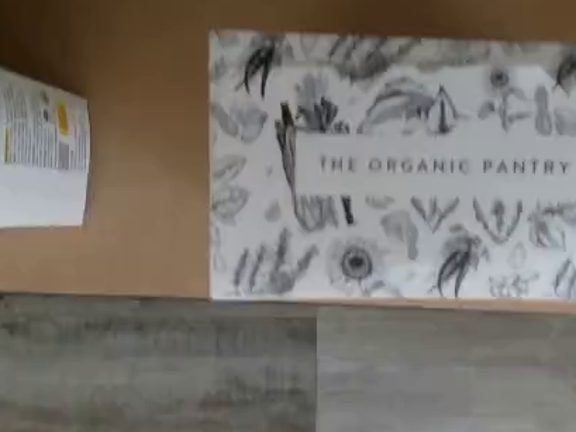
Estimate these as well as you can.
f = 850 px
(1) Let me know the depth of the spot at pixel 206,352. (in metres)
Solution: Around 0.465 metres.
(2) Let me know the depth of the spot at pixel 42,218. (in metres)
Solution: Around 0.346 metres.
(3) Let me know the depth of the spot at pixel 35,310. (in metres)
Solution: Around 0.477 metres.
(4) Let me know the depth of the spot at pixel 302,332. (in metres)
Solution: Around 0.459 metres.
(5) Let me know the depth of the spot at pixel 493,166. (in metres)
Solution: Around 0.189 metres.
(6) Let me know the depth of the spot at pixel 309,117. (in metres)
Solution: Around 0.195 metres.
